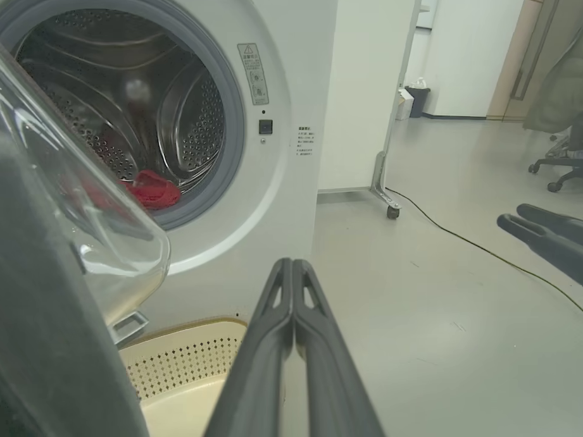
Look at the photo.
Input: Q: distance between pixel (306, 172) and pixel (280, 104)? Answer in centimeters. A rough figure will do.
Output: 11 cm.
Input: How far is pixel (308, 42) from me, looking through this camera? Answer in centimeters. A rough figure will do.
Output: 39 cm.
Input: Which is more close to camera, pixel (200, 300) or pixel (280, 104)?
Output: Pixel (280, 104).
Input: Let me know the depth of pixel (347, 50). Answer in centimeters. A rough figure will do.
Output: 103 cm.
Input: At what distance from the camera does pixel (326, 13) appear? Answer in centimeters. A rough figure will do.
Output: 38 cm.
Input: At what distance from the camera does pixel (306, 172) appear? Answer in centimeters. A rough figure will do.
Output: 48 cm.
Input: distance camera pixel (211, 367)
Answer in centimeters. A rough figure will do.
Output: 53 cm.
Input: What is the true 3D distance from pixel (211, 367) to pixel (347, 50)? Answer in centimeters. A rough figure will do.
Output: 101 cm.
